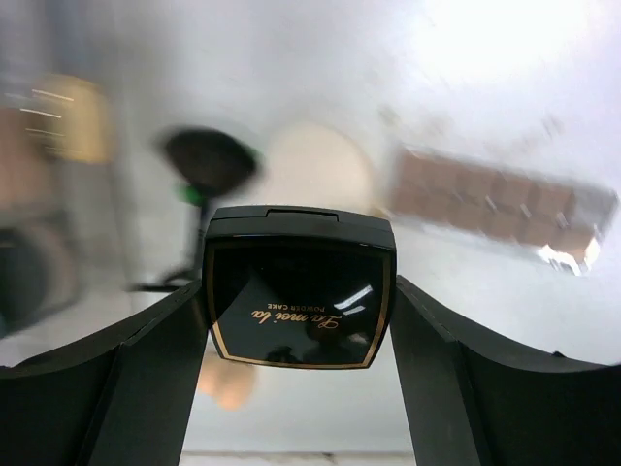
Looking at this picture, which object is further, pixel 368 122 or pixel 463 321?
pixel 368 122

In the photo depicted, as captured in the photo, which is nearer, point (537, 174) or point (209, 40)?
point (537, 174)

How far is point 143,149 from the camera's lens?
1.043ft

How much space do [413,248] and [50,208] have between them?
23.9 centimetres

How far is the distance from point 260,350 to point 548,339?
0.223 m

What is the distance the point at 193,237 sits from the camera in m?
0.326

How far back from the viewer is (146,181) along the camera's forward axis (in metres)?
0.325

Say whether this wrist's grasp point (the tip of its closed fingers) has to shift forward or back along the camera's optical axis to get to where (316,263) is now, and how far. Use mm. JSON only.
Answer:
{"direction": "back", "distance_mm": 27}

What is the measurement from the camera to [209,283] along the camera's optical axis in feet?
0.421

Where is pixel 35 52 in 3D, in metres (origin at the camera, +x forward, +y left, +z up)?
(0.317, 0.231, 0.153)

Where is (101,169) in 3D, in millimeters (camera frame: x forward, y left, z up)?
(335, 186, 59)

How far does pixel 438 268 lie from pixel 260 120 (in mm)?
167

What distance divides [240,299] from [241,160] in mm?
159

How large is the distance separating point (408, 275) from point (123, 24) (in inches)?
11.39

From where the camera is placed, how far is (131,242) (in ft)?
1.139

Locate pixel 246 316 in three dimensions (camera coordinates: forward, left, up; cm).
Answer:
(13.2, 2.3, -2.8)

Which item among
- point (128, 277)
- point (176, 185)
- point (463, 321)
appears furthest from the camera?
point (128, 277)

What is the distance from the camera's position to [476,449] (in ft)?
0.232

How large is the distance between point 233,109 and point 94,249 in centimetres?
19.8

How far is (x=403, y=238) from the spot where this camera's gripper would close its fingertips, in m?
0.144

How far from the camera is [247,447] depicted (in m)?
0.373

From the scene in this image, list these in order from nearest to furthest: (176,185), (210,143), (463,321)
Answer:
(463,321), (210,143), (176,185)

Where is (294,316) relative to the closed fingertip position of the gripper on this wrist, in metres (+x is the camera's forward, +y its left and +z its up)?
(-0.019, 0.001, -0.008)

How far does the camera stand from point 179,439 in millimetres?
112

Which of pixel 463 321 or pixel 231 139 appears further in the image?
pixel 231 139

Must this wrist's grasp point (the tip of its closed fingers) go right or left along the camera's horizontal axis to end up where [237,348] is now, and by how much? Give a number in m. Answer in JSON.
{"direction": "left", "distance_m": 0.022}

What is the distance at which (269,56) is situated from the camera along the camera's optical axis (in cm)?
26.8
